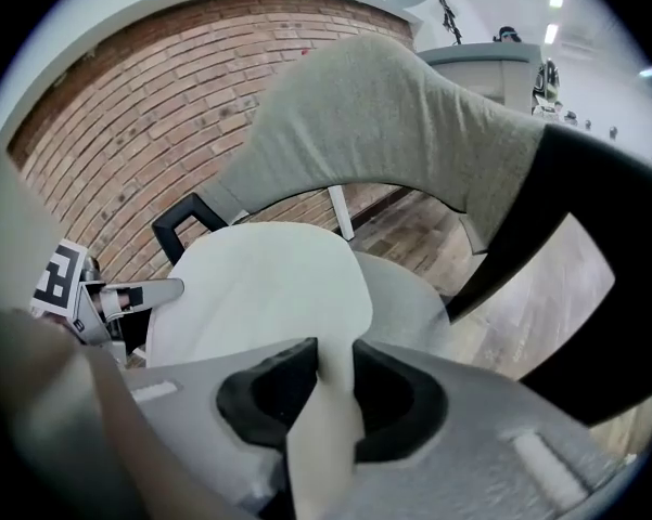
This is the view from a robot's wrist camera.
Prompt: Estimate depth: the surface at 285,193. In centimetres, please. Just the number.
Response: 34.2

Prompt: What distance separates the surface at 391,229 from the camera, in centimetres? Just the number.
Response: 97.6

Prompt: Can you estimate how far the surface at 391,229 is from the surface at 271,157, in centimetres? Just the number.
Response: 85.8

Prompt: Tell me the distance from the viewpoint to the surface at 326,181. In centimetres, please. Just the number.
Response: 31.2

